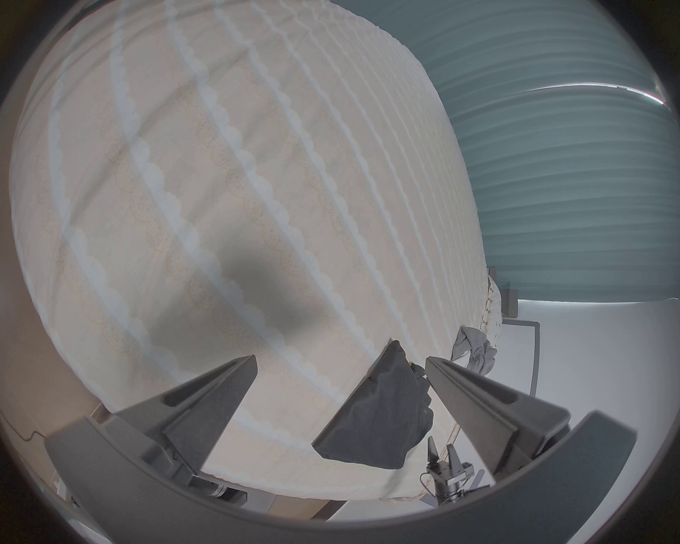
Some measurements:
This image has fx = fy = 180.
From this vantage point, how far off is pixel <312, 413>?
~0.181 m
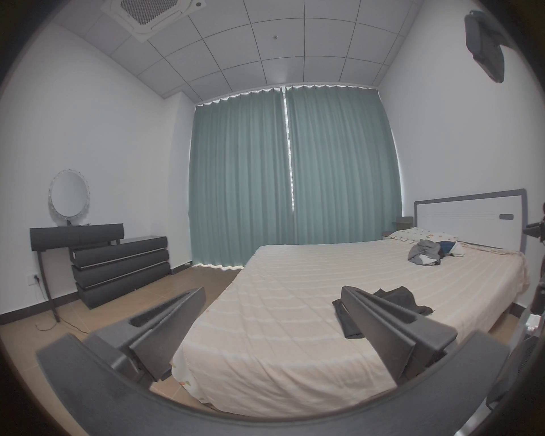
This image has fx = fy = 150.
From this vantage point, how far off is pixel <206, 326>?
~0.364 m
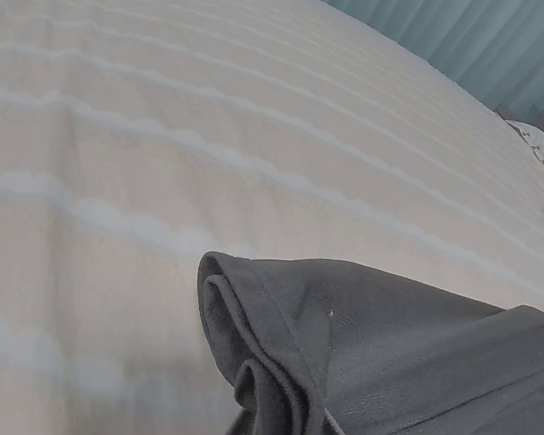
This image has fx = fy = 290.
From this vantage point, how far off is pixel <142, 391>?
~0.095 m
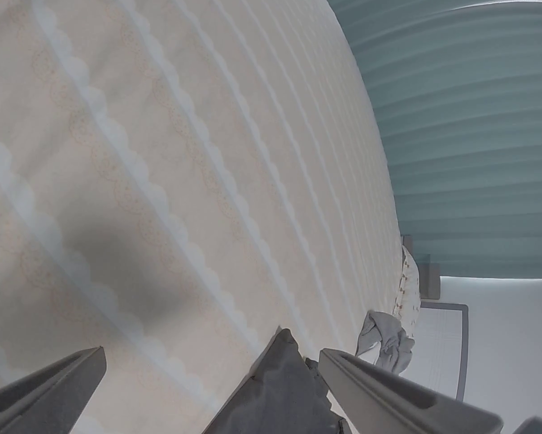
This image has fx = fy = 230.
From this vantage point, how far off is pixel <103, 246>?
~0.123 m
